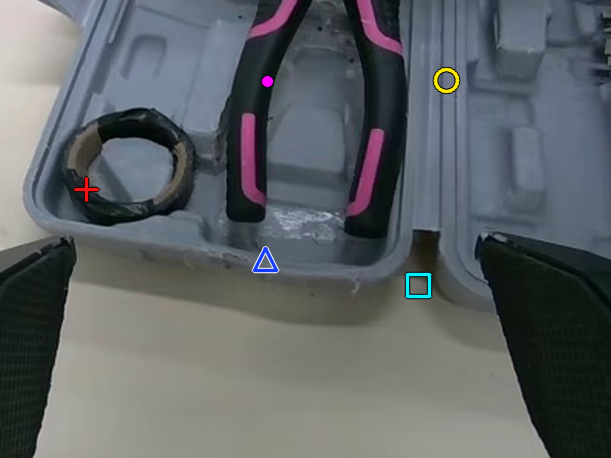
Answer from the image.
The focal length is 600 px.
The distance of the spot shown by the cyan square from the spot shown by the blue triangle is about five centimetres.
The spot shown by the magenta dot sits nineteen centimetres from the camera.
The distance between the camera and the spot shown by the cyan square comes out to nineteen centimetres.
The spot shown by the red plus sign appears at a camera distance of nineteen centimetres.
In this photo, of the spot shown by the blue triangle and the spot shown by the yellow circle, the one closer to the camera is the spot shown by the blue triangle.
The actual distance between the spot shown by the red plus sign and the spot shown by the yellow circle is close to thirteen centimetres.
